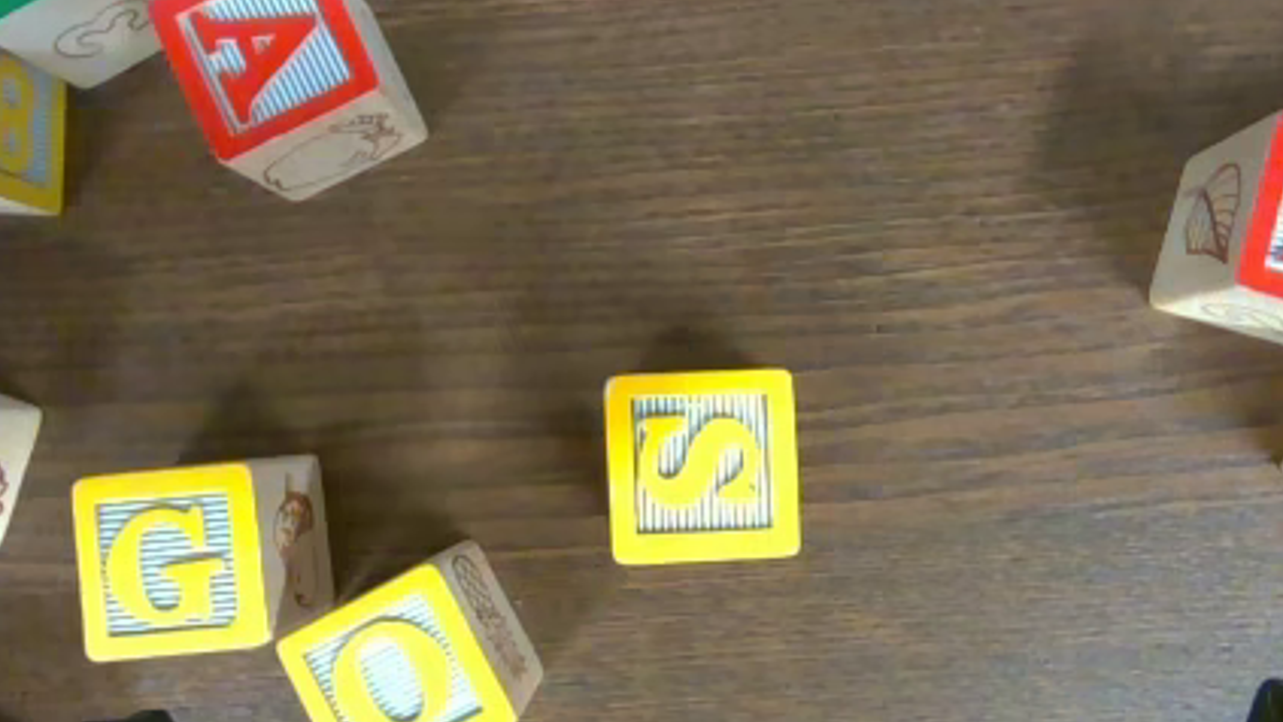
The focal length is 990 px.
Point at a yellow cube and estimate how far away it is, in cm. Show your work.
Location: (705, 423)
Edge pixels: (698, 375), (707, 560)
Span in the image = sqrt((707 - 698)^2 + (560 - 375)^2) = 185 px
Actual span: about 3.0 cm
Distance from the camera = focal length * actual span / span in the image = 990 * 3.0 / 185 = 16.1 cm
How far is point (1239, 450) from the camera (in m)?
0.19
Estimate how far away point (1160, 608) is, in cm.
19.2
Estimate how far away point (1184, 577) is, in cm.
19.2
